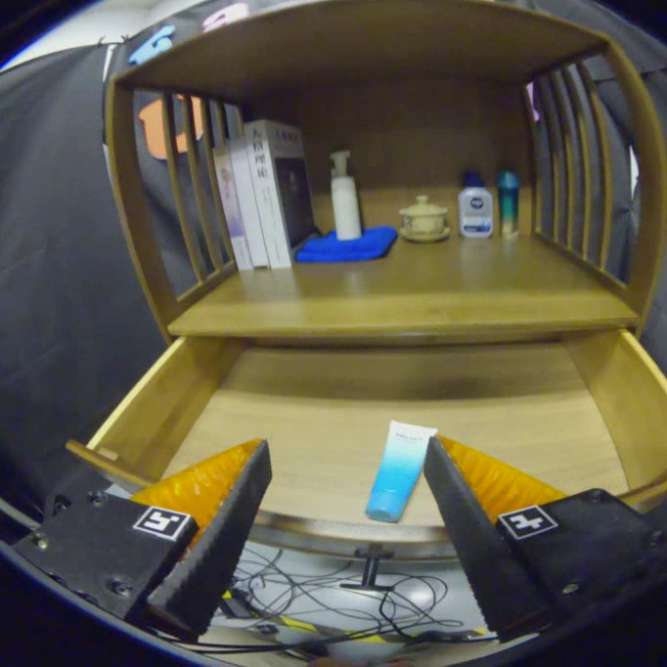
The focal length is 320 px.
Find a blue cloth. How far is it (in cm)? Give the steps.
Position in the image: (325, 249)
Opposite edges: (299, 251), (393, 241)
Size in pixels = √((393 - 299)² + (251 - 241)²) = 95 px
Real size ≈ 14.8 cm
Distance = focal length × real size / size in pixels = 320 × 14.8 / 95 = 49.9 cm
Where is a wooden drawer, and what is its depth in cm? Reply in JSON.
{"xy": [563, 404], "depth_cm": 28.7}
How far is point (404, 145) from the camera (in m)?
0.471
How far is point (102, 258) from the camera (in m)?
0.786
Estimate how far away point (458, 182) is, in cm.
49.1
